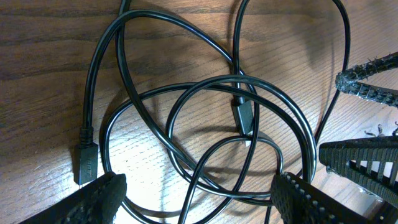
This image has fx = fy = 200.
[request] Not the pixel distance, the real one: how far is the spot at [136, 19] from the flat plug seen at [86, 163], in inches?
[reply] 3.4 in.
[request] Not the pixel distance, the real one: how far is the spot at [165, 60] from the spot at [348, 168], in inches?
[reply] 5.1 in.
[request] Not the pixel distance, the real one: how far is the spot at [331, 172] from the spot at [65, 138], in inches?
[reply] 12.1 in.
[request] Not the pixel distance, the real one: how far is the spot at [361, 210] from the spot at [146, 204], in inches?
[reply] 15.7 in.
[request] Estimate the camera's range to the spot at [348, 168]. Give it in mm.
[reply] 118 mm.
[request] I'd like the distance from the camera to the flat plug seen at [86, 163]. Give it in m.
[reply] 0.109 m.
